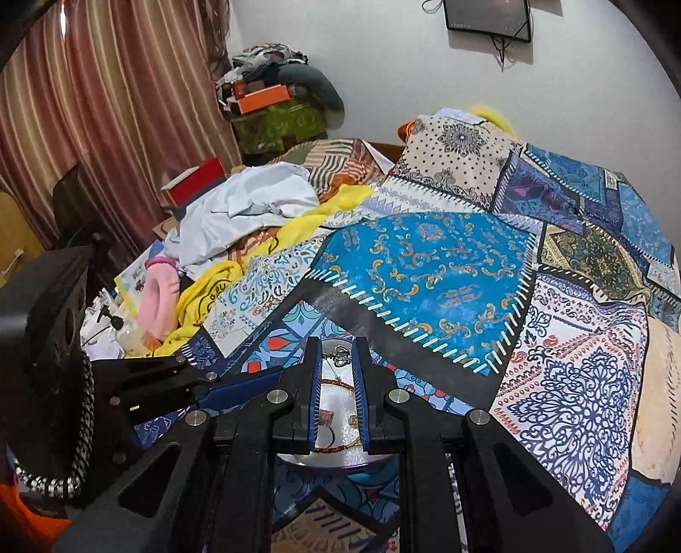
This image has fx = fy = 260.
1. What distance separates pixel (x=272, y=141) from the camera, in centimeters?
Around 134.8 cm.
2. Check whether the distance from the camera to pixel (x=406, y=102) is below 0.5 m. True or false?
False.
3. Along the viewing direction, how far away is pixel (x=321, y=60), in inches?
Around 47.8 in.
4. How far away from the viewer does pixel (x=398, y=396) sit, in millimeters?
Around 78 mm.
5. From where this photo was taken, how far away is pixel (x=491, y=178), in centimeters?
Around 43.4 cm.
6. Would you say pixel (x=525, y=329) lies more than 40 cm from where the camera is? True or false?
False.
